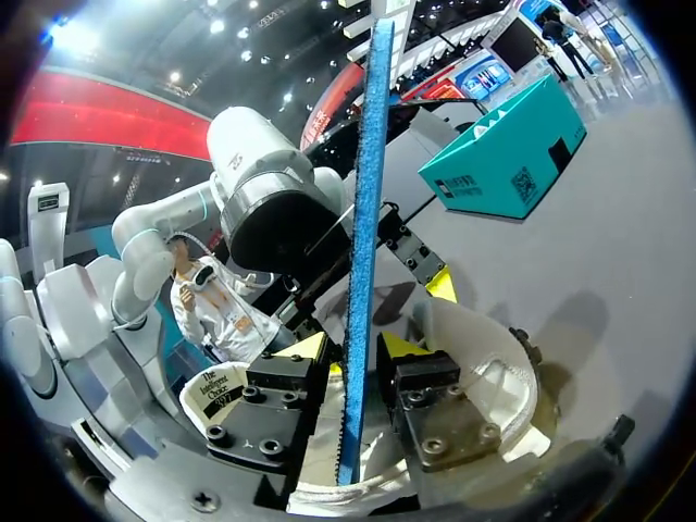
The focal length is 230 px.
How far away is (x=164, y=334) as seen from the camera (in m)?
0.525

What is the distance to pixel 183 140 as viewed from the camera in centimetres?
396.4

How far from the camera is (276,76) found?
4.504 m

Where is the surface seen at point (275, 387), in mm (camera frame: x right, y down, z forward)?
(-29, 53, 75)

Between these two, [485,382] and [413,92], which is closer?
[485,382]

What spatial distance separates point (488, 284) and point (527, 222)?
0.402ft

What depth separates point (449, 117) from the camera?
7.437 ft

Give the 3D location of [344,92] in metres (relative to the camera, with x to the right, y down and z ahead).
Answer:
(-0.182, -4.627, 5.600)

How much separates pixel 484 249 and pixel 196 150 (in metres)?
6.352

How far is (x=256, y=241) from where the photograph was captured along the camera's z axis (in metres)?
0.138

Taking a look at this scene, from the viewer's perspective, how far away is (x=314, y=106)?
5.970 meters

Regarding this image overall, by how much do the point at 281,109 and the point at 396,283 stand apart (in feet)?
22.499

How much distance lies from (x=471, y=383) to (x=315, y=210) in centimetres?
13.6

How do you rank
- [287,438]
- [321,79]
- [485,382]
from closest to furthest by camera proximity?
[287,438], [485,382], [321,79]

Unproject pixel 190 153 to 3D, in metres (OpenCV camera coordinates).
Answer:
(-3.989, -2.436, 4.375)

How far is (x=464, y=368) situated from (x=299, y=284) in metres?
0.145

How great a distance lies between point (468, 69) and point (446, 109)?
5.920 meters

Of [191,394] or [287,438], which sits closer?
[287,438]

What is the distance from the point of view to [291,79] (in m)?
4.870

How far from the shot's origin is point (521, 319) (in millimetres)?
168

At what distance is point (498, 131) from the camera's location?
0.812 ft

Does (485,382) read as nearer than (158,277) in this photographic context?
Yes

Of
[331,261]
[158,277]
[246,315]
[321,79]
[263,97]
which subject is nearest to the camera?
[331,261]
